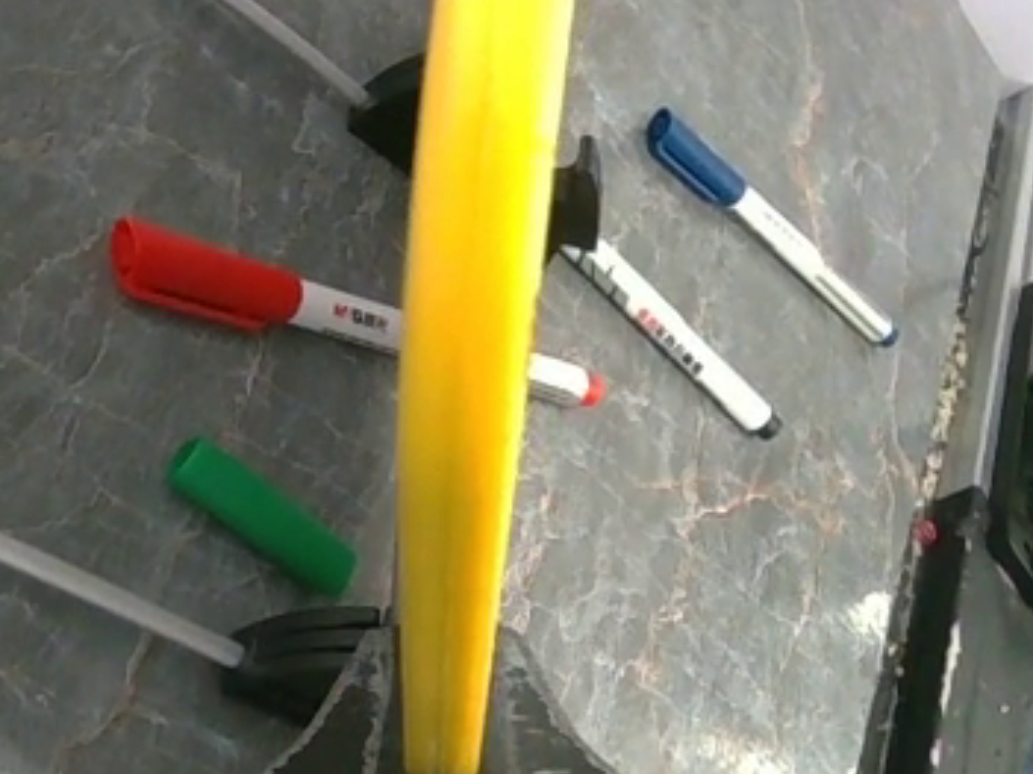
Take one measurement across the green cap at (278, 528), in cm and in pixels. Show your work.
True span ≈ 4.4 cm
Endpoints: (177, 453), (347, 579)
Span in pixels = √((347 - 177)² + (579 - 453)²) = 212 px
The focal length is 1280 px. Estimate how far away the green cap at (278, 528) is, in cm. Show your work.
Distance from the camera = focal length × true span / span in pixels = 1280 × 4.4 / 212 = 26.6 cm
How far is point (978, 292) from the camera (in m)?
0.627
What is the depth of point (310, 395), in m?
0.280
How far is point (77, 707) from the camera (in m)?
0.221
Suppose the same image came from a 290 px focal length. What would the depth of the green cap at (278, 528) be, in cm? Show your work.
Distance from the camera = focal length × true span / span in pixels = 290 × 4.4 / 212 = 6.0 cm
